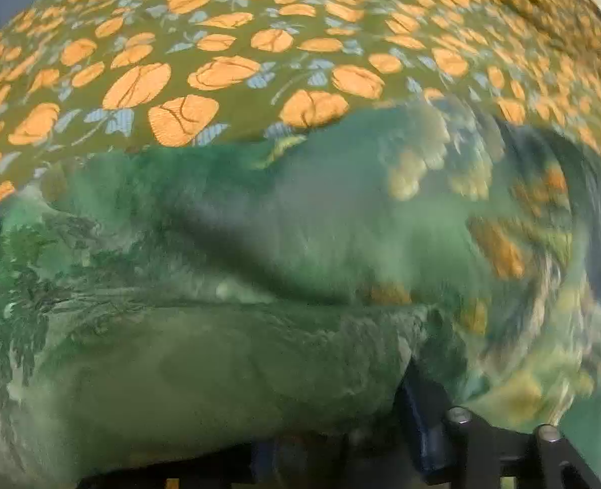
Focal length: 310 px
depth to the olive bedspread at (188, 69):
7.1 inches
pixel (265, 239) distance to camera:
4.1 inches
